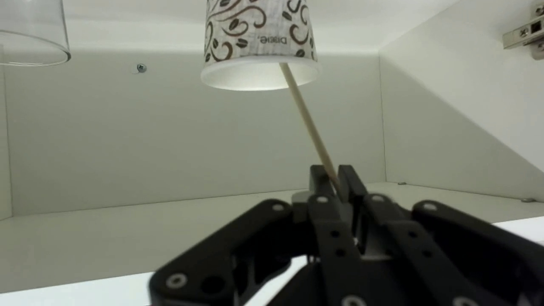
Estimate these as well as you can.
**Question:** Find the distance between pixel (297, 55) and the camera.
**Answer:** Maybe 19.1 cm.

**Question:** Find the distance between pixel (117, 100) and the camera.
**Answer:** Maybe 44.8 cm.

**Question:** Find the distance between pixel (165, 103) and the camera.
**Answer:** Maybe 46.3 cm.

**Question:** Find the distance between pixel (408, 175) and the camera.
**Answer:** Maybe 48.7 cm.

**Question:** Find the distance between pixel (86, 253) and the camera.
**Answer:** Maybe 22.6 cm.

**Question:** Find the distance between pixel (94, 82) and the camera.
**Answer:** Maybe 44.0 cm.

